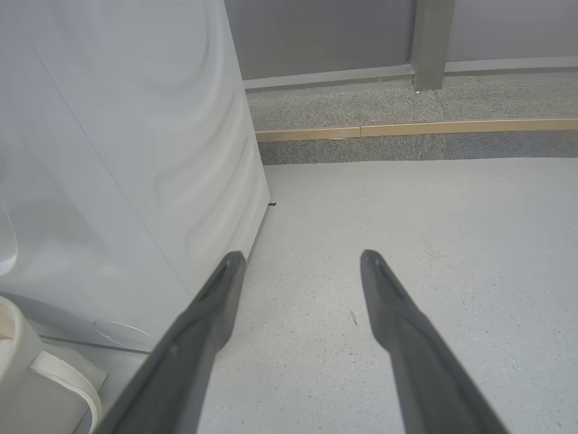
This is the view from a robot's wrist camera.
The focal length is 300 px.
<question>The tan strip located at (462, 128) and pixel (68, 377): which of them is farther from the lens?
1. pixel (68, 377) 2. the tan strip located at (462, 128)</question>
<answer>2</answer>
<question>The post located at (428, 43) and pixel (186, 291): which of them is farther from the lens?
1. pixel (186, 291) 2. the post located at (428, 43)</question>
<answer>2</answer>
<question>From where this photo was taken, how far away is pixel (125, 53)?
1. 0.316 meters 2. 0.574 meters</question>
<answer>1</answer>
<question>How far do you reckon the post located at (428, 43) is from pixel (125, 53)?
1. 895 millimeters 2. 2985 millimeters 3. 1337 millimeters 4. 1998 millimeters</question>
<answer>1</answer>
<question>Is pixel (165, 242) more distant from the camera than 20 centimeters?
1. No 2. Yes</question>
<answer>2</answer>
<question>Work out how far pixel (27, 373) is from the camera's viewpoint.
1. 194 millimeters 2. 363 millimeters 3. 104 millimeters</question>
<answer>2</answer>
